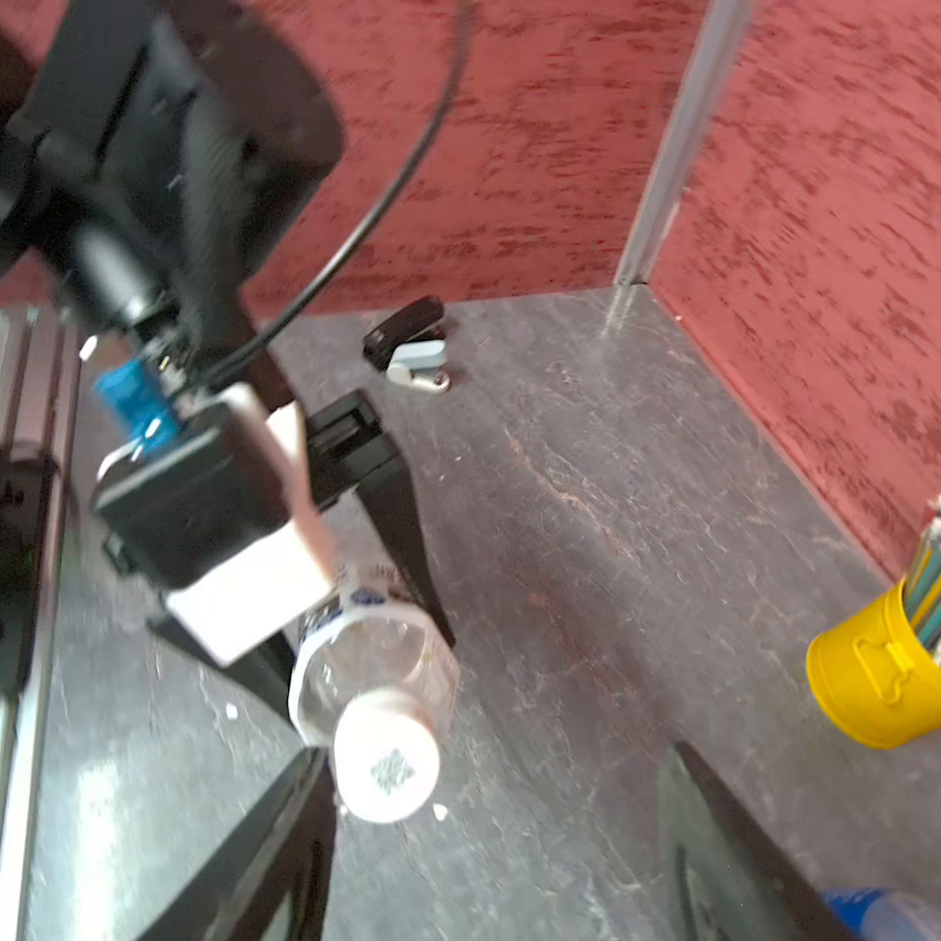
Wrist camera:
<question>nearest to the jaws — the yellow pencil cup or the white cap located at (383,736)?</question>
<answer>The white cap.</answer>
